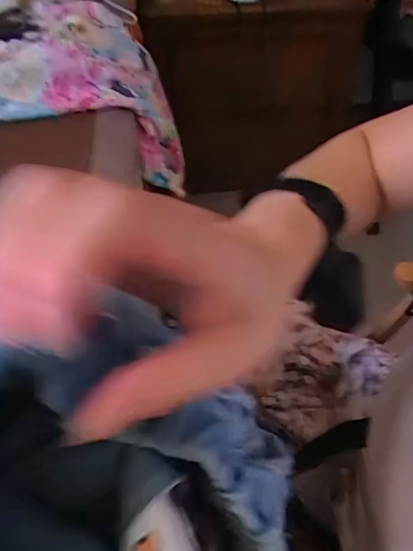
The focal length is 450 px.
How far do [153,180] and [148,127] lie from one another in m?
0.07

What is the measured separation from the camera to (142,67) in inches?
23.59

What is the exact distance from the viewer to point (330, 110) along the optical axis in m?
1.35

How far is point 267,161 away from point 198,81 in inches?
16.79

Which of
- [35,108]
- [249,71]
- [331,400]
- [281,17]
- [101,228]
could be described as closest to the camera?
[101,228]

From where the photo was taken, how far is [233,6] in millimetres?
904

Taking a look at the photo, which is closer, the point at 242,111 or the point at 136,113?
the point at 136,113

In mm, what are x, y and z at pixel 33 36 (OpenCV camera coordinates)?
(-235, -326, 611)

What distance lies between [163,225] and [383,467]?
260 mm

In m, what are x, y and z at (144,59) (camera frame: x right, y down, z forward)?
(-0.084, -0.296, 0.610)

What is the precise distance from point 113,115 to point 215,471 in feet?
1.50

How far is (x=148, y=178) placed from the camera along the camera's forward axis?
0.57 meters

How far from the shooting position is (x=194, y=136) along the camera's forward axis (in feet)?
4.07

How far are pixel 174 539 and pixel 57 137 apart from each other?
0.46m

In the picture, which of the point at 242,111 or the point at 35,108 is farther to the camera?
the point at 242,111

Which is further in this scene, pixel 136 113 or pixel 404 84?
pixel 404 84

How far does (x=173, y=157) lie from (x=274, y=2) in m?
0.59

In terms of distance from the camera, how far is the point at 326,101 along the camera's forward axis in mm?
1306

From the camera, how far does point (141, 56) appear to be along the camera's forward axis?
0.60 meters

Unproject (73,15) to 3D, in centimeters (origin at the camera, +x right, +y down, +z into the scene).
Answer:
(-17.0, -33.4, 57.2)

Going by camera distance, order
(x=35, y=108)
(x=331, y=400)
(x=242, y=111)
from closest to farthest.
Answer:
(x=331, y=400)
(x=35, y=108)
(x=242, y=111)

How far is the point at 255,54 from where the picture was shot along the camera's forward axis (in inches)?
40.61

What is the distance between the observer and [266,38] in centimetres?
97.5
